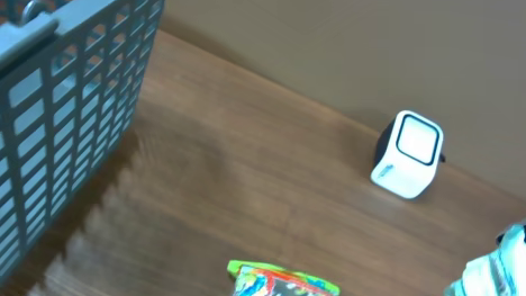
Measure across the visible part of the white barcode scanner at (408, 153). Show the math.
True size ≈ 14.1 cm
Opposite edges: (390, 190), (426, 118)
Size in pixels = √((426 - 390)² + (190 - 118)²) = 80 px
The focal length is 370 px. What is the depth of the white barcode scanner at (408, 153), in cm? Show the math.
Distance = focal length · true size / size in pixels = 370 · 14.1 / 80 = 65.2 cm
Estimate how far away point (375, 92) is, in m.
0.673
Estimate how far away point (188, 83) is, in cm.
63.4
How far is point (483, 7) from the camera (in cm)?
52.9
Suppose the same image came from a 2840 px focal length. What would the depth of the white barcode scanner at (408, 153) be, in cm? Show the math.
Distance = focal length · true size / size in pixels = 2840 · 14.1 / 80 = 500.6 cm
